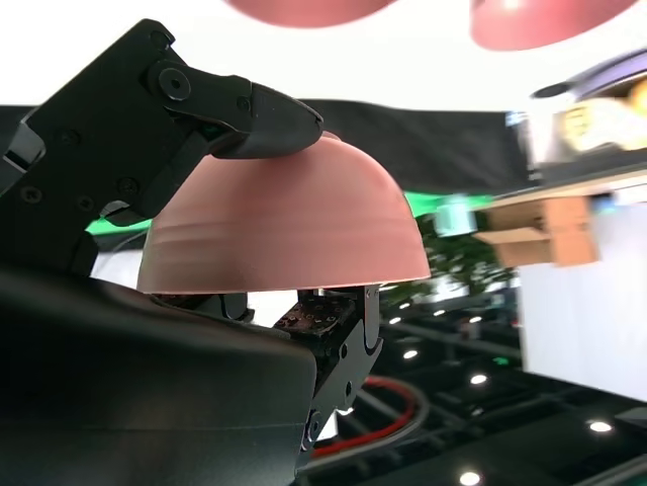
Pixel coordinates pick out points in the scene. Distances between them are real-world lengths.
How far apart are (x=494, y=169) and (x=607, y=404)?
354.2cm

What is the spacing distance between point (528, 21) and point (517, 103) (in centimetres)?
36.3

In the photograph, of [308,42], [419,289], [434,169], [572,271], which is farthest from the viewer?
[419,289]

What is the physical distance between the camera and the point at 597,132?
52.2 centimetres

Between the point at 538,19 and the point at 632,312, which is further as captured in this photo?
the point at 632,312

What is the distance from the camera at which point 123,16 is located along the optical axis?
1.025ft

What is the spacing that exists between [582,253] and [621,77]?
1497mm

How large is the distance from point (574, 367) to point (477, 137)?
5.634 ft

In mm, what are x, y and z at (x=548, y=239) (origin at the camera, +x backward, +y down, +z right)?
(-1710, -27, 958)

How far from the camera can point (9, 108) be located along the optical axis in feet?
1.453

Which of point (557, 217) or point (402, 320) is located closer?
point (557, 217)

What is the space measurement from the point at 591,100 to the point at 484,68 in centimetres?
15.1

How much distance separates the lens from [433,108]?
2.124ft

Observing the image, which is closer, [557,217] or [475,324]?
[557,217]

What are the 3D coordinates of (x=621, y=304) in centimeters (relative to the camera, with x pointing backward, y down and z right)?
(-180.0, 26.8, 134.6)

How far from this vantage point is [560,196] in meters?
1.682

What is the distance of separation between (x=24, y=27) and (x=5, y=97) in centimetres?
15.3

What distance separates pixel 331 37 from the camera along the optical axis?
0.389 metres

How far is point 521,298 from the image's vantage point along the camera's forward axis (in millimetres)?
2158

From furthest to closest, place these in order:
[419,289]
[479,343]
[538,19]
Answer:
[479,343] > [419,289] > [538,19]

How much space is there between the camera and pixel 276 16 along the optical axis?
259 mm

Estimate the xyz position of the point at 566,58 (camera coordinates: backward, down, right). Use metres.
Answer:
(-0.477, -0.227, 0.291)

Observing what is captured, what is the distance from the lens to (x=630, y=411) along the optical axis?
10.529 feet
